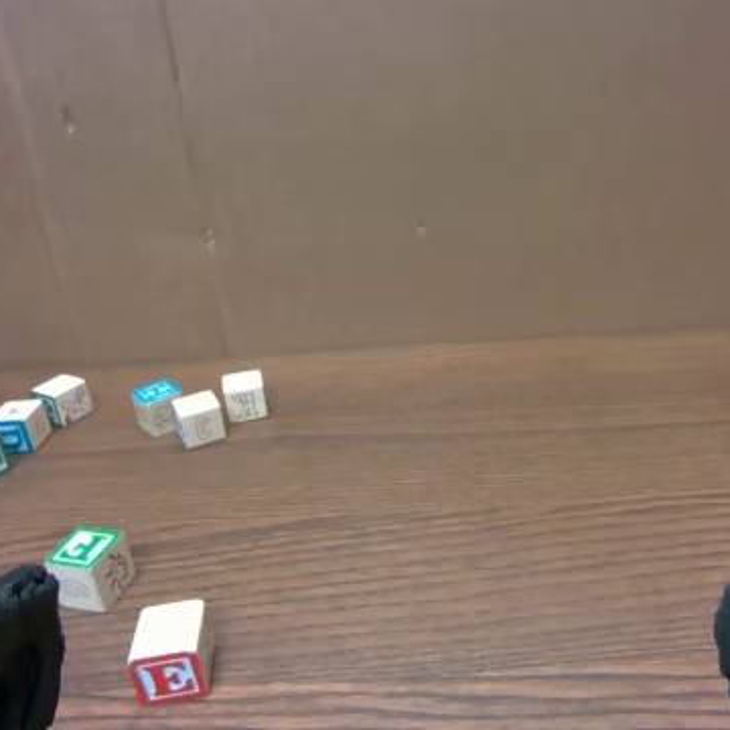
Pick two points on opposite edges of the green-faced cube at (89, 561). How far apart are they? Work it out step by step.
Real size ≈ 4.8 cm
Edges: (75, 528), (110, 608)
Size in pixels = √((110 - 75)² + (608 - 528)²) = 87 px
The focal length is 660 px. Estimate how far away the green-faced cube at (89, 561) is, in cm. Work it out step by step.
Distance = focal length · real size / size in pixels = 660 · 4.8 / 87 = 36.4 cm
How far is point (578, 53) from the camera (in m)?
0.525
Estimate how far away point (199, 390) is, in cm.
58.1
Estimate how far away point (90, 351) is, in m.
0.641
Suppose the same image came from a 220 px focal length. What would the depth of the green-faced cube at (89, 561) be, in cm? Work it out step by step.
Distance = focal length · real size / size in pixels = 220 · 4.8 / 87 = 12.1 cm
